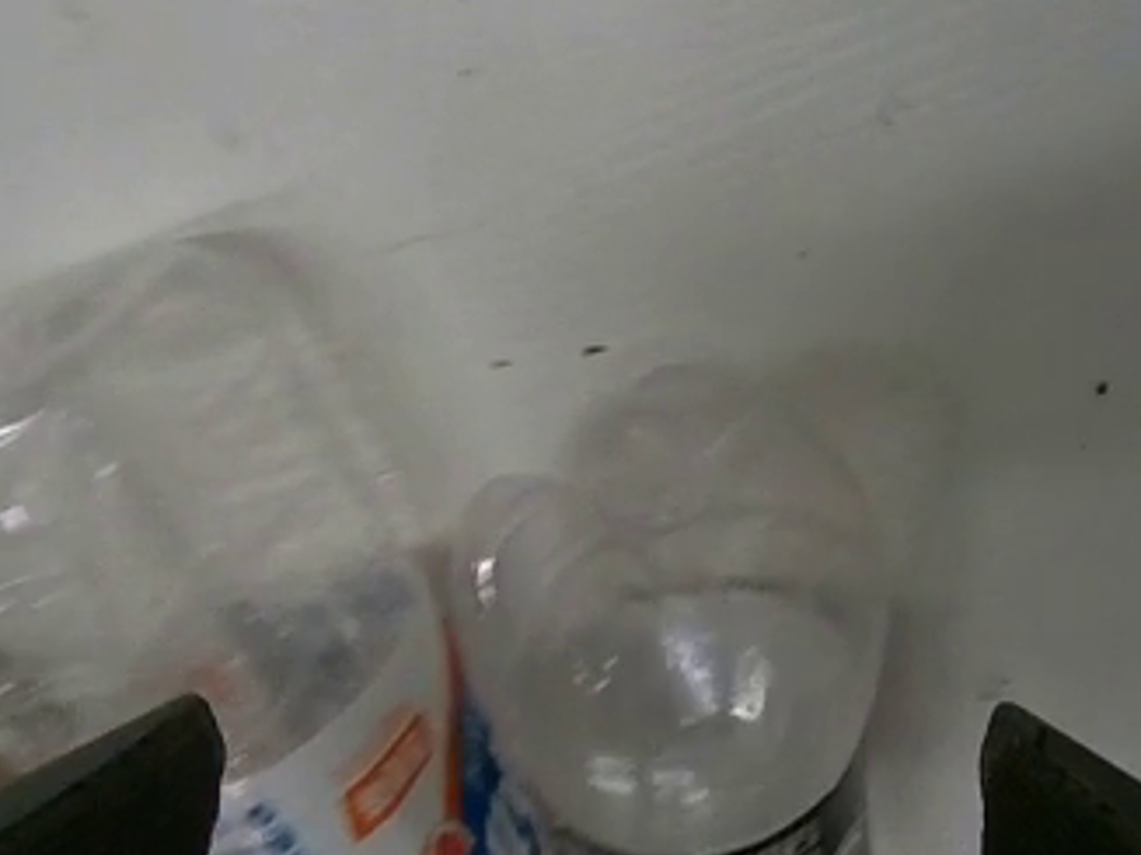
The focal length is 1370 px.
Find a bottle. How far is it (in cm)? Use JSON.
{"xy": [664, 605], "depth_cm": 18.8}
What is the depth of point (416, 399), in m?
0.235
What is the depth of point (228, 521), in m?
0.245
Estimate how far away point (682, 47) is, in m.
0.189
